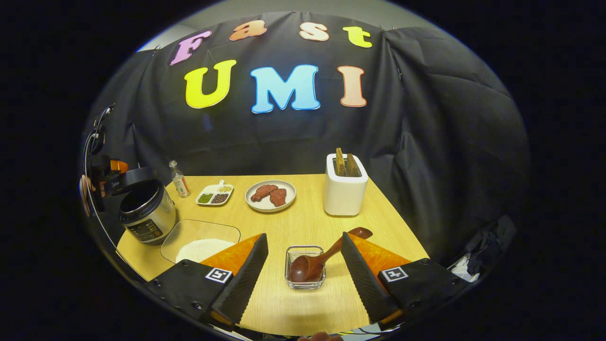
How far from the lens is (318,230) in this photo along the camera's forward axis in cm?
42.5

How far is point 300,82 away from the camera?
2.154 ft

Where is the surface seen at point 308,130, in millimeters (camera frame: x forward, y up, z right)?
(782, 262, 26)

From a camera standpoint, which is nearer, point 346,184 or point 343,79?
point 346,184

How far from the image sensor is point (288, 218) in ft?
1.582

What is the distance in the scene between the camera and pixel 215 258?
0.265 ft

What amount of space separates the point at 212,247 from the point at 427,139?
1073 millimetres

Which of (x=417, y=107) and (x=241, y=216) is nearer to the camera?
(x=241, y=216)

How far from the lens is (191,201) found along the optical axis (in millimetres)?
545

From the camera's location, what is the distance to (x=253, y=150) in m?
0.786

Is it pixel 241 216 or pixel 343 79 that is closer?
pixel 241 216

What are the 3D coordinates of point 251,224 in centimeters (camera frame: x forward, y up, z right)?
(45.3, -18.7, -17.2)

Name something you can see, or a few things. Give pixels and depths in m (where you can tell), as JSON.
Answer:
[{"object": "wooden spoon", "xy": [326, 251]}, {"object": "white toaster", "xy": [345, 191], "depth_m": 0.429}, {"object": "chopstick holder", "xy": [305, 279], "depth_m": 0.211}, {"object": "worktop", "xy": [307, 218], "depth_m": 0.479}, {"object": "rice cooker", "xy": [149, 218]}]

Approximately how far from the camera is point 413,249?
0.983 feet

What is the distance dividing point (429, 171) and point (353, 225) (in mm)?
589

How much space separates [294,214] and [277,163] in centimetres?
41.7

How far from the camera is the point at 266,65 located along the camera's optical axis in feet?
1.906

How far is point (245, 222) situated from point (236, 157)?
47.4cm
